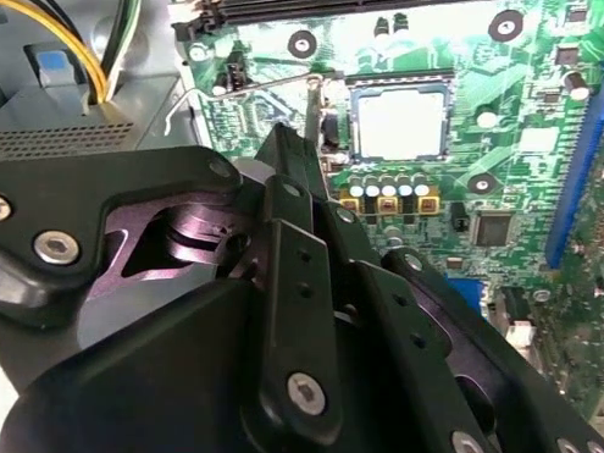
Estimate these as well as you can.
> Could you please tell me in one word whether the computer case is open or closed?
Open
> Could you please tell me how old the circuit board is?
Sorry, the photo can't show its age.
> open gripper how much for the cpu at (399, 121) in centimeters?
3.9
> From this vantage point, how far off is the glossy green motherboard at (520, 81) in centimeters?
18.8
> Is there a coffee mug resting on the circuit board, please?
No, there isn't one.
